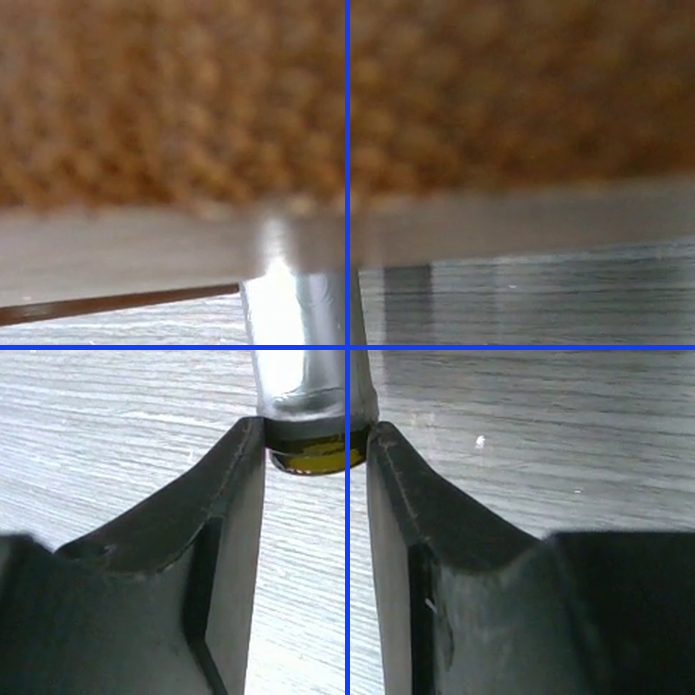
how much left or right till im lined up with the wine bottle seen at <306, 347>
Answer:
0.001 m left
